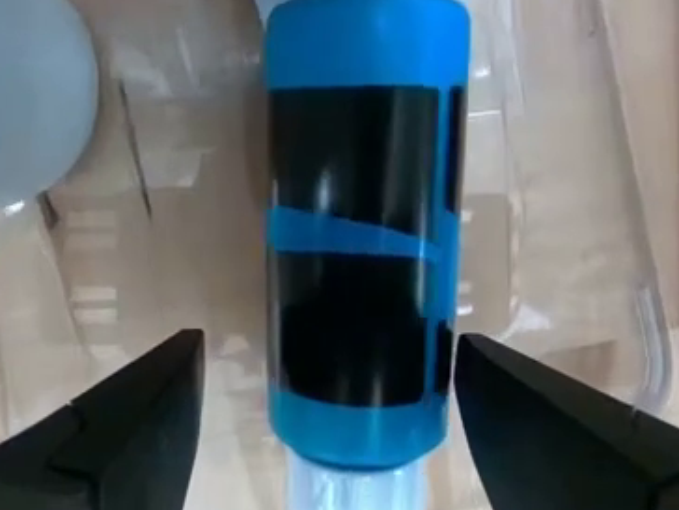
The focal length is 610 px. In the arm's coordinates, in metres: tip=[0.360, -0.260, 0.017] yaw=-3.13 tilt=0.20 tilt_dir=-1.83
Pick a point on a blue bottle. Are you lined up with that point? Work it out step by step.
Blue bottle: at (362, 251)
Spot straight below the gripper: (332, 355)
Offset right in the image ≈ 0.002 m
Offset up in the image ≈ 0.021 m
Image right, in the arm's axes = (cos(yaw), sin(yaw)) = (cos(-3.13), sin(-3.13)) = (-1.000, -0.012)
Image up, in the arm's axes = (-sin(yaw), cos(yaw)) = (0.012, -1.000)
Move = offset right × image right + offset up × image up = 0.002 × (-1.000, -0.012) + 0.021 × (0.012, -1.000) = (-0.002, -0.021) m
Goal = tip + move = (0.360, -0.260) + (-0.002, -0.021) = (0.358, -0.281) m
Distance to move = √((-0.002)² + (-0.021)²) = 0.021 m
Lined up (within 0.02 m)? 0.021 ≥ 0.02, so no
